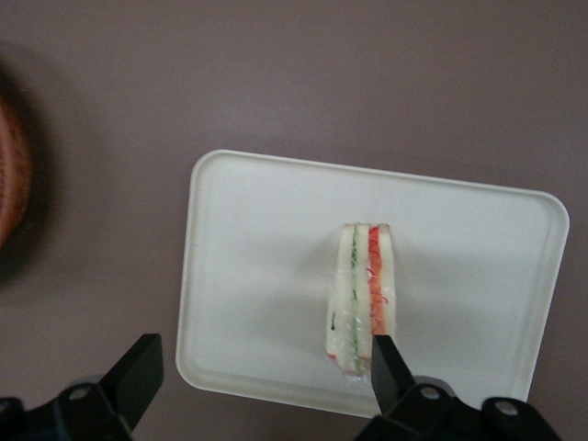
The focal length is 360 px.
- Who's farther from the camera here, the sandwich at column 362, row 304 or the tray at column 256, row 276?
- It's the tray.
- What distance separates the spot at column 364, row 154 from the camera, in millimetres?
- Its depth is about 359 millimetres.
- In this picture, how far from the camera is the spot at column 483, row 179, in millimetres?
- The depth is 352 millimetres.
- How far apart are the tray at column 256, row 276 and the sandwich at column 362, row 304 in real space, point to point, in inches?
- They're about 4.9 inches apart.
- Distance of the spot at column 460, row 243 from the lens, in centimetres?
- Roughly 36.2 centimetres from the viewpoint.
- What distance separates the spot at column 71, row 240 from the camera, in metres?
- Roughly 0.399 metres.
